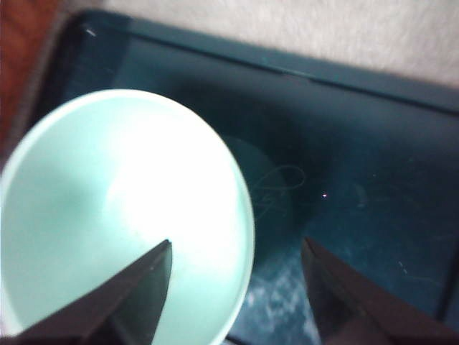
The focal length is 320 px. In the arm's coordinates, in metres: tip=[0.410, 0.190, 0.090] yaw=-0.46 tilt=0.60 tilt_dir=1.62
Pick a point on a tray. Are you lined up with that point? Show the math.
Tray: at (358, 166)
Spot straight below the gripper: (237, 249)
Error right in the picture ≈ 0.047 m
Error up in the picture ≈ 0.039 m
Picture right, in the arm's axes = (cos(yaw), sin(yaw)) = (cos(-0.46), sin(-0.46)) = (0.896, -0.444)
Picture up, in the arm's axes = (-sin(yaw), cos(yaw)) = (0.444, 0.896)
Move = error right × picture right + error up × picture up = 0.047 × (0.896, -0.444) + 0.039 × (0.444, 0.896) = (0.059, 0.014) m
New position = tip + move = (0.410, 0.190) + (0.059, 0.014) = (0.469, 0.204) m
Distance to move = √(0.059² + 0.014²) = 0.061 m
Lined up (within 0.02 m)? 0.061 ≥ 0.02, so no
